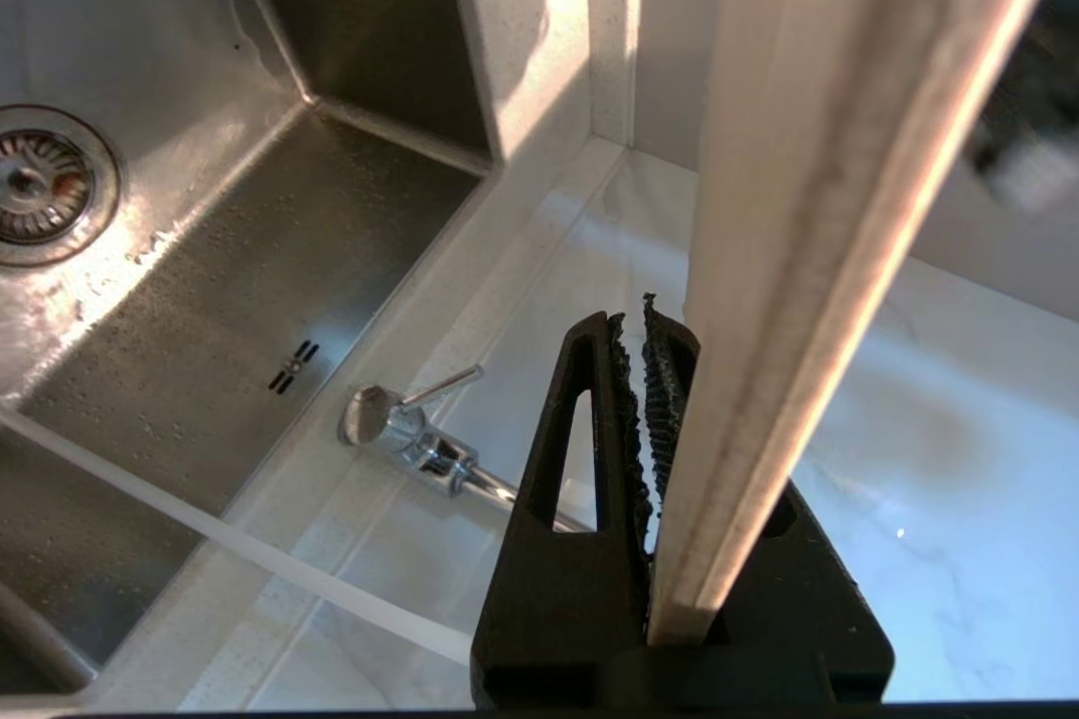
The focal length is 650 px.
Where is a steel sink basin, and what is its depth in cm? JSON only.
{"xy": [161, 342], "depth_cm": 52.8}
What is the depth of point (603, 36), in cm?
63.3
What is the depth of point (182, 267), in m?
0.558
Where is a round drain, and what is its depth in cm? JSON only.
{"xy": [22, 166], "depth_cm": 44.4}
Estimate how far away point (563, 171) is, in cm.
71.8
